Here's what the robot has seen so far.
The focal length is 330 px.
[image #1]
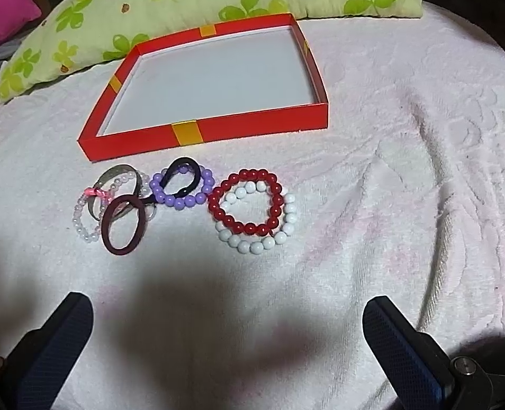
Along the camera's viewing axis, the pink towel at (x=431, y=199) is 245 mm out.
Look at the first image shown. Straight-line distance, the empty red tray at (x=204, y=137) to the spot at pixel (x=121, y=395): 246 mm.
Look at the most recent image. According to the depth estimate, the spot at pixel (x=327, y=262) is 229 mm from the camera.
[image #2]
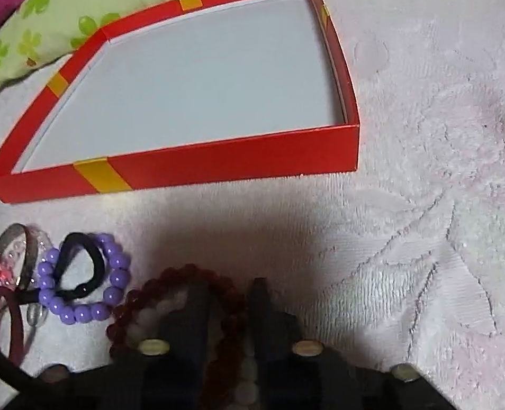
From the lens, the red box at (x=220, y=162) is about 157 mm away.
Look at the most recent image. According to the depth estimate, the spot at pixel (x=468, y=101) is 176 mm from the camera.
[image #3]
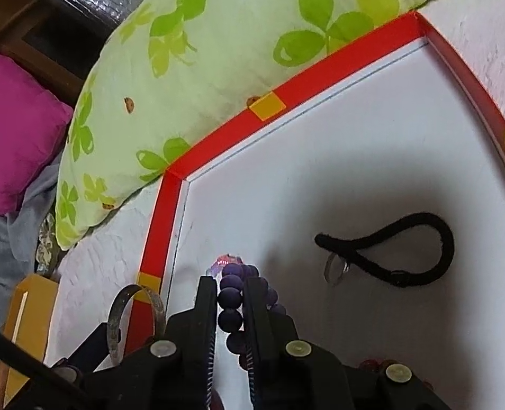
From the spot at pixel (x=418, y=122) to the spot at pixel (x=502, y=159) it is 59 mm.
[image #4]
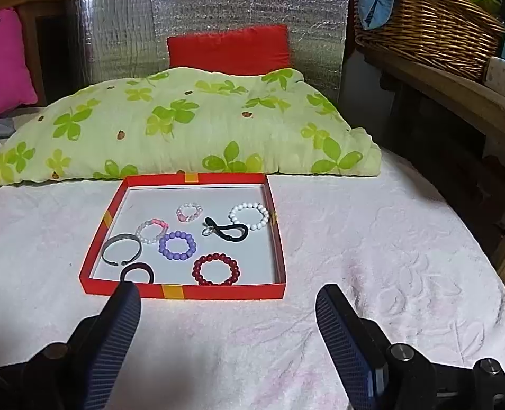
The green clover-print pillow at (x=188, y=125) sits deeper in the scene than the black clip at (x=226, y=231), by 119 mm.
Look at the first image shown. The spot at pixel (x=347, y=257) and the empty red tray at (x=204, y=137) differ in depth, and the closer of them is the spot at pixel (x=347, y=257).
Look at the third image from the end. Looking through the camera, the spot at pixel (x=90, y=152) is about 213 mm away.
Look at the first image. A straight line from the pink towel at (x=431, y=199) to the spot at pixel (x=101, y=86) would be 493 mm long.
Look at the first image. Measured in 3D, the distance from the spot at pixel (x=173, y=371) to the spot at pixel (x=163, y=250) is 98 mm.
